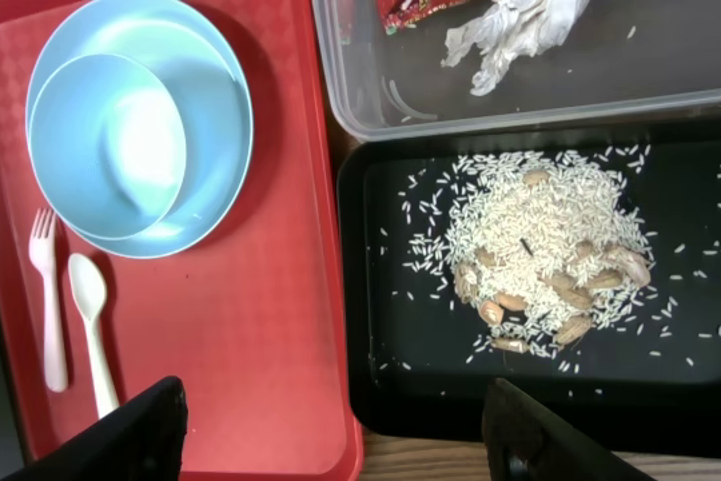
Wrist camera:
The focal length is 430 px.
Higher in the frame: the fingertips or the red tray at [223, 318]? the red tray at [223, 318]
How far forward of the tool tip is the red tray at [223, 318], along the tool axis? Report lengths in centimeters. 20.5 centimeters
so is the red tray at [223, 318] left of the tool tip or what yes
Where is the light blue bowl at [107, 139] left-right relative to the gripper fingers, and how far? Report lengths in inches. left 6.9 inches
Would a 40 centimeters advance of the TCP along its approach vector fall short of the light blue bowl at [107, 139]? no
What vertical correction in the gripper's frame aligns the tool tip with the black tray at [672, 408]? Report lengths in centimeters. down 13.8 centimeters
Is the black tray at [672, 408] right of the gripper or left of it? right
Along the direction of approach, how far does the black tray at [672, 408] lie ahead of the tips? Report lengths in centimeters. 13.2 centimeters
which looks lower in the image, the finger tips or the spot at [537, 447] the spot at [537, 447]
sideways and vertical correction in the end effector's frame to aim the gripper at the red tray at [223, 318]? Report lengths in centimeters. left 8.6 centimeters / down 12.2 centimeters
